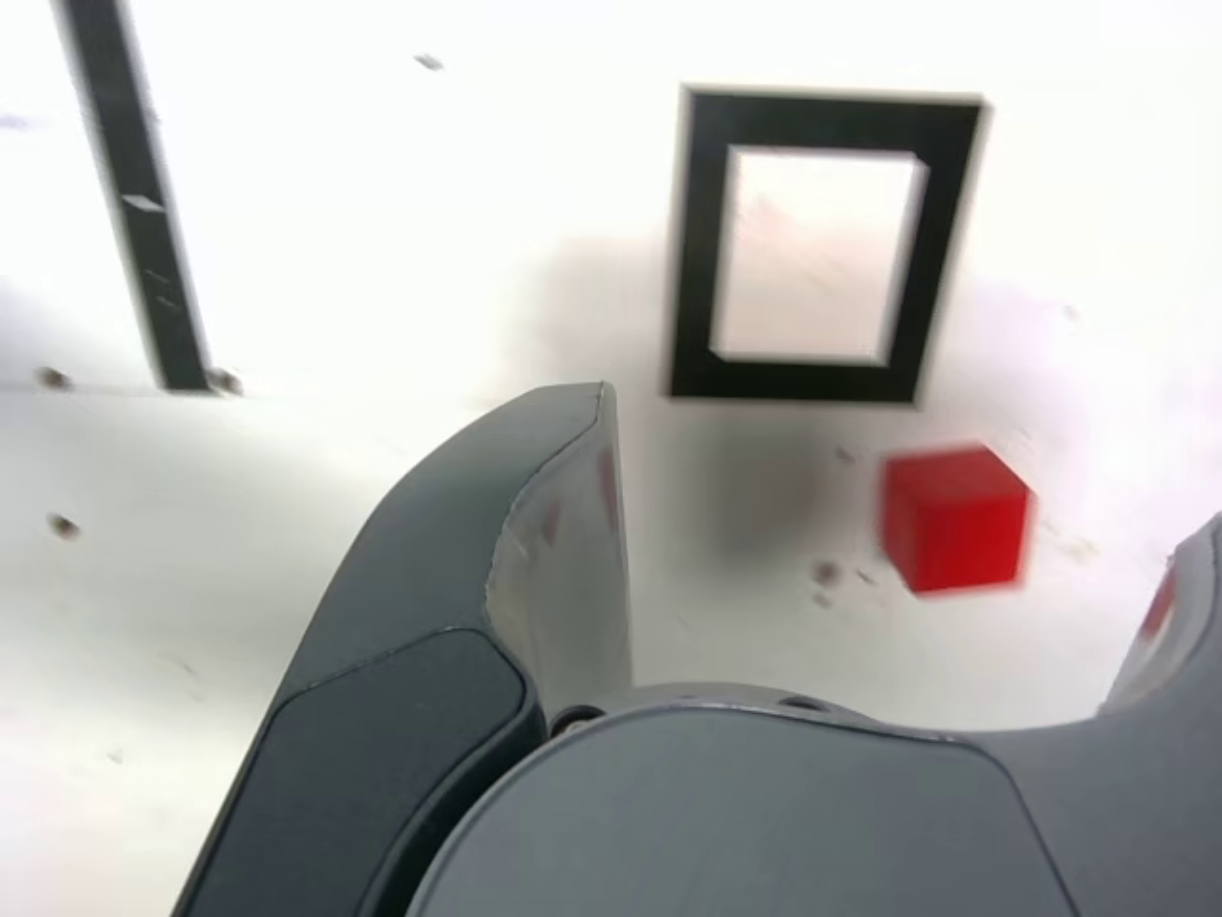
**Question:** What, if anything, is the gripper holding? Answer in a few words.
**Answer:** Nothing; it is open

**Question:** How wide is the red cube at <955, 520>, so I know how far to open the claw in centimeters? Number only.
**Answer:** 5.6

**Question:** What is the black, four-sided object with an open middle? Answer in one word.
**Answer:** Frame

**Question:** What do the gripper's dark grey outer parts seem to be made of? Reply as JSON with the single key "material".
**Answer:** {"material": "plastic"}

